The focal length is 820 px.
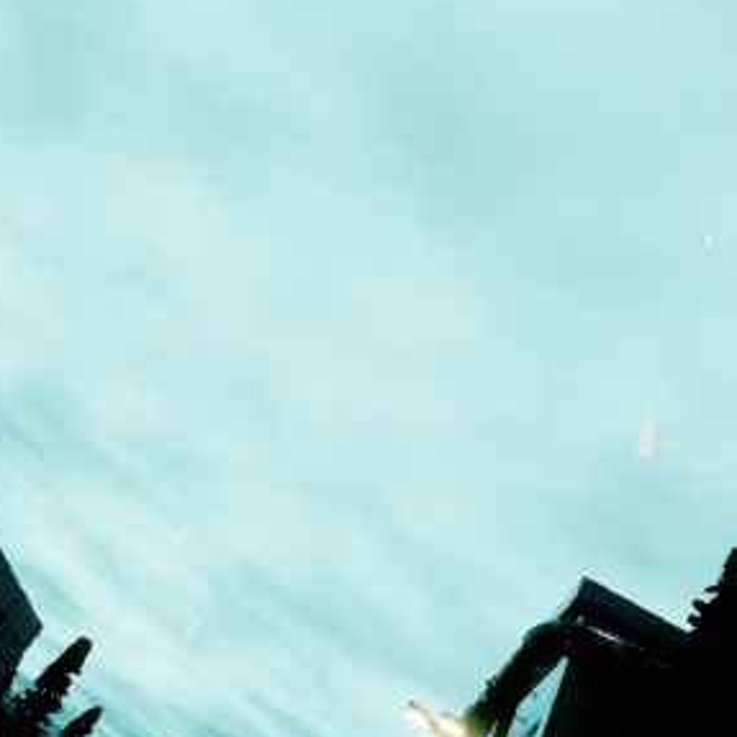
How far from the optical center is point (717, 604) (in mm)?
21432

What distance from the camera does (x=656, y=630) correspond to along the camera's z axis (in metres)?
26.1

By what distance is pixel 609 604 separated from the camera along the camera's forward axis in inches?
1038

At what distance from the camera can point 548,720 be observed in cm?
2493

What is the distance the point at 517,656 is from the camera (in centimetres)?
2826
